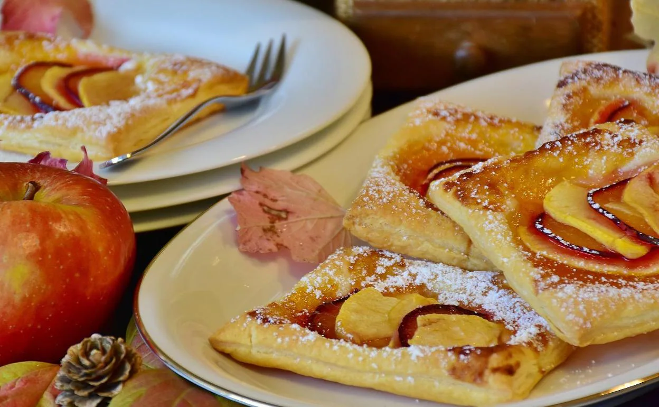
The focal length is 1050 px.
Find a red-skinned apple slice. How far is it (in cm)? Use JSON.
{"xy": [592, 220], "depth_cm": 40.1}
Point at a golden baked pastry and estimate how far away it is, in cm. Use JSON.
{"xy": [421, 164], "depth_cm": 49.8}
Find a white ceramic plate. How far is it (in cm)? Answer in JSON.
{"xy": [231, 172], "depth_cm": 50.3}
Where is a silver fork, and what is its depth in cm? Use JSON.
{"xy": [252, 95], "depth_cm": 59.2}
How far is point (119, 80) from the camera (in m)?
0.607
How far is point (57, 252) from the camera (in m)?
0.404
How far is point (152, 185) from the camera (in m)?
0.497
